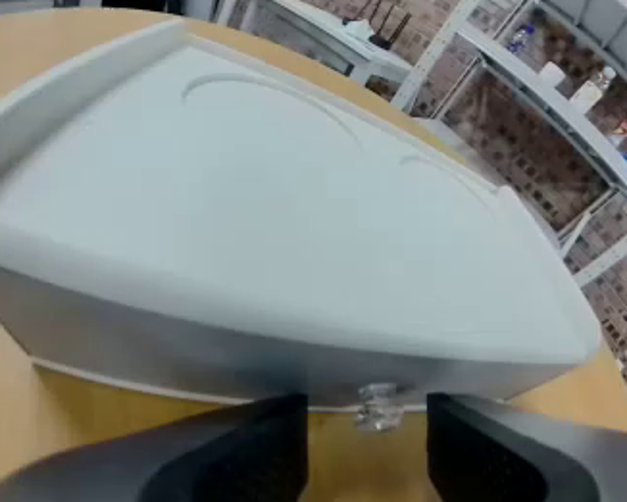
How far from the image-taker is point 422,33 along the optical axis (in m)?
1.224

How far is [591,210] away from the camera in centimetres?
89.5

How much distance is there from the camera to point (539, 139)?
101.0 centimetres

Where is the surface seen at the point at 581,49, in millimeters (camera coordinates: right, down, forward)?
(1080, -873, 752)

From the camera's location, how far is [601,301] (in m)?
0.968

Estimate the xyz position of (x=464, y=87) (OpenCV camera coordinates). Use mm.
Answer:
(700, -800, 1166)

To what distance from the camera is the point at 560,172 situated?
3.231ft

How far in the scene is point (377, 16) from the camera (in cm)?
134.3

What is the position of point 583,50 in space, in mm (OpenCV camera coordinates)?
(1088, -865, 750)

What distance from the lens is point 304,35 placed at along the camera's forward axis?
994mm

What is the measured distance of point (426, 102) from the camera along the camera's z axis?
132.9cm

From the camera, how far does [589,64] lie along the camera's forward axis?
0.754 metres
